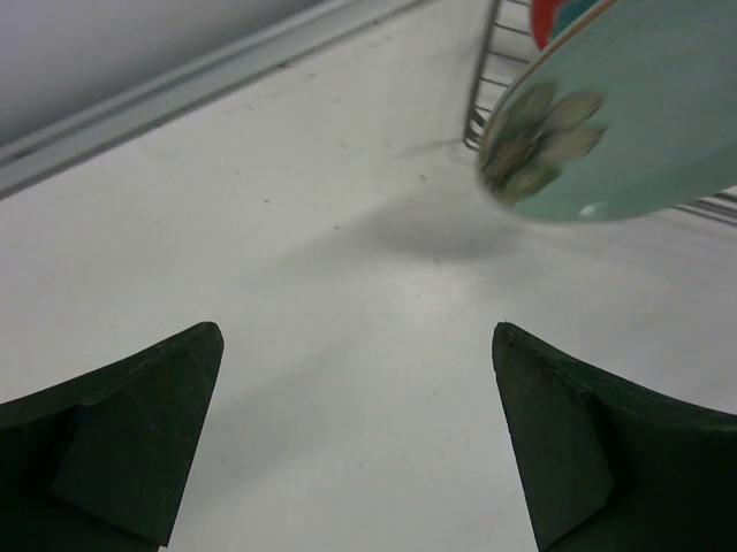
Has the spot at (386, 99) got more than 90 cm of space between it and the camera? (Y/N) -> N
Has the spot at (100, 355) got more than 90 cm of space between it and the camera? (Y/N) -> N
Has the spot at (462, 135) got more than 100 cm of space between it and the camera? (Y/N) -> N
